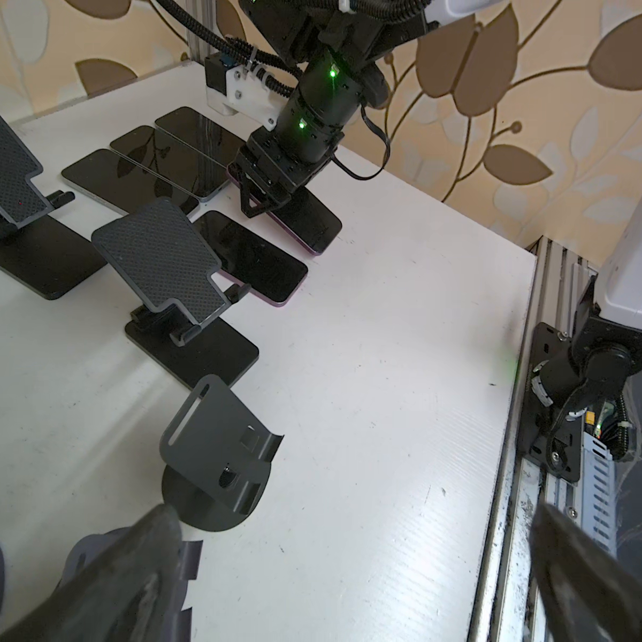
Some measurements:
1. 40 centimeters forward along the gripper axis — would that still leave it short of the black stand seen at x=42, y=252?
No
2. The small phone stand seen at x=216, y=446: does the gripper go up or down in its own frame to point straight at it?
You'd move down.
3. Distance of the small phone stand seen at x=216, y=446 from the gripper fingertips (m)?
Distance is 0.179 meters.
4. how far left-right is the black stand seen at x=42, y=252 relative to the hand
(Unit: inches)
Looks like 12.5 inches left.
